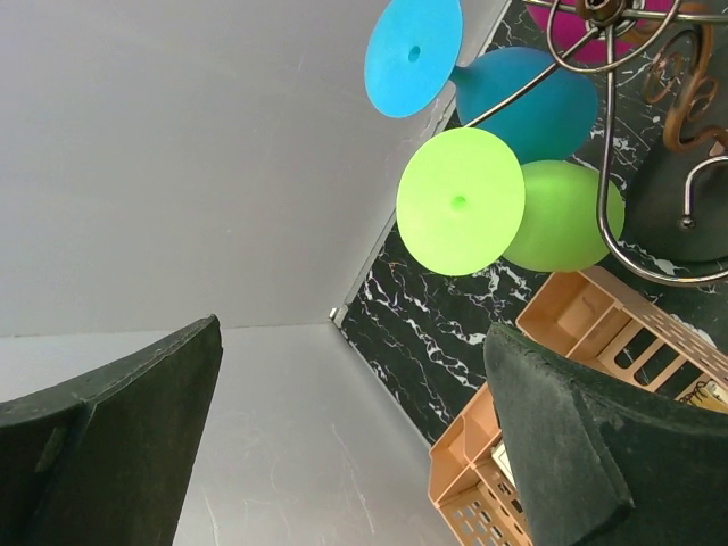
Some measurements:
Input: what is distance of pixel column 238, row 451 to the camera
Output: The camera is separated from pixel column 238, row 451 by 55.1 centimeters.
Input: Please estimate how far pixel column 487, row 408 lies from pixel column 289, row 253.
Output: Taking depth into account, pixel column 487, row 408 and pixel column 289, row 253 are 37.1 centimeters apart.
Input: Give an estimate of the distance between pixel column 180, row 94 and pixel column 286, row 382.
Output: The real-world distance between pixel column 180, row 94 and pixel column 286, row 382 is approximately 42.2 centimeters.
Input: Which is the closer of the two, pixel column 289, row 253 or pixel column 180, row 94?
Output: Measured from the camera, the closer of pixel column 289, row 253 and pixel column 180, row 94 is pixel column 180, row 94.
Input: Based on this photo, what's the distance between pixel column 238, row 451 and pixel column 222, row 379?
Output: The real-world distance between pixel column 238, row 451 and pixel column 222, row 379 is approximately 11.8 centimeters.
